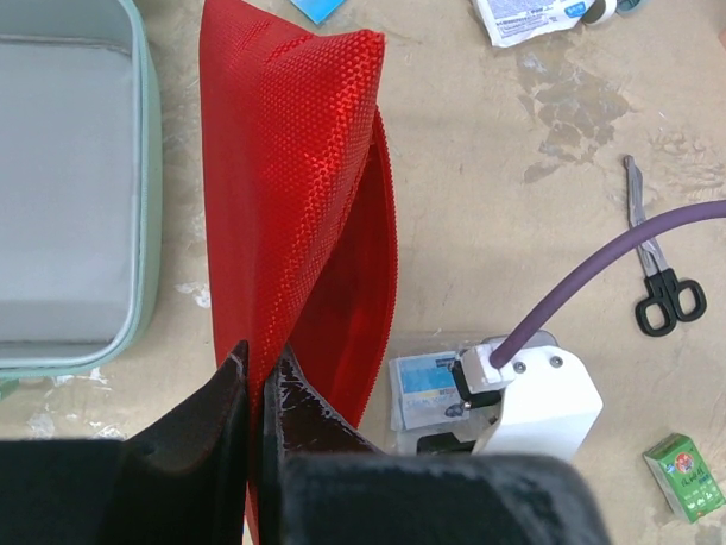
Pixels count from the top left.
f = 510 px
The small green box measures 3.7cm across.
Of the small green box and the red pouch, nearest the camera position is the red pouch.
